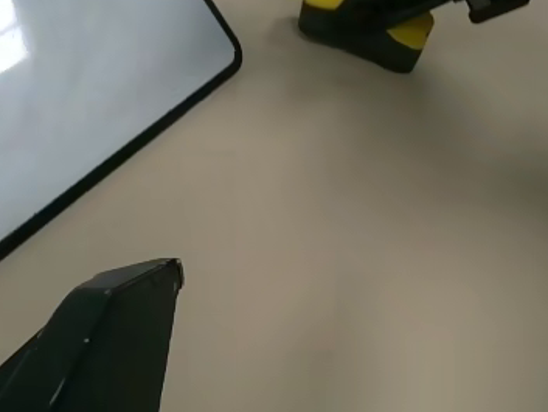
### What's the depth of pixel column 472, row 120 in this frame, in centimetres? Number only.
31.0

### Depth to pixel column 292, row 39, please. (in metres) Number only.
0.331

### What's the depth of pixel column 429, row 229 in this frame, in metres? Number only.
0.251

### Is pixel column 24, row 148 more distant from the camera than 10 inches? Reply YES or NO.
NO.

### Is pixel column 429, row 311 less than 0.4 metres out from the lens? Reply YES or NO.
YES.

